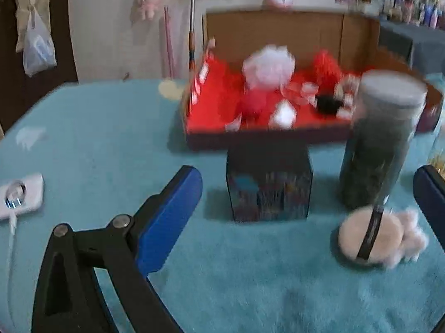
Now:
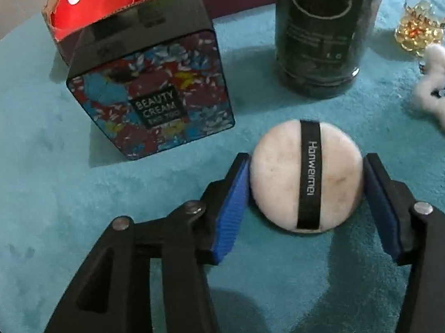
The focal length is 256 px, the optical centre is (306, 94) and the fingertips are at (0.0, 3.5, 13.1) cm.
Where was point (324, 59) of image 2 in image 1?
[365, 193]
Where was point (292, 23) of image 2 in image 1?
[351, 170]
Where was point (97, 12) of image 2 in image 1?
[214, 117]
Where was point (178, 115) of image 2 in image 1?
[278, 206]
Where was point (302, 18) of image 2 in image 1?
[357, 169]
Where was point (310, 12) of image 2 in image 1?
[362, 167]
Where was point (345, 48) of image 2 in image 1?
[378, 189]
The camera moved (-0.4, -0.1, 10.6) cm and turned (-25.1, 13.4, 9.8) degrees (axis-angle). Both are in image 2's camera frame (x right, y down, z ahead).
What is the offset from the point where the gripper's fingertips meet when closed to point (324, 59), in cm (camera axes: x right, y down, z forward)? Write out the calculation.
Same point in image 1: (365, 193)
Lens distortion: too large to triangulate
Depth by eye ≈ 13.4 cm
Right of the camera = (x - centre x) · depth / focal length = (324 - 306) · 13.4 / 256 = 0.9 cm
Down from the camera = (y - centre y) · depth / focal length = (59 - 94) · 13.4 / 256 = -1.8 cm
Offset = (right, down, depth) - fingertips = (0.9, -1.8, 13.4) - (0.0, 3.5, 13.1) = (0.9, -5.3, 0.3) cm
Between the fingers? no
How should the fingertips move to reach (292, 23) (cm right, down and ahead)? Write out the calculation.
Same point in image 1: (351, 170)
Lens distortion: too large to triangulate
Depth by eye ≈ 12.4 cm
Right of the camera ≈ -0.7 cm
Down from the camera ≈ -3.6 cm
Offset = (right, down, depth) - fingertips = (-0.7, -3.6, 12.4) - (0.0, 3.5, 13.1) = (-0.7, -7.1, -0.7) cm
Between the fingers? no
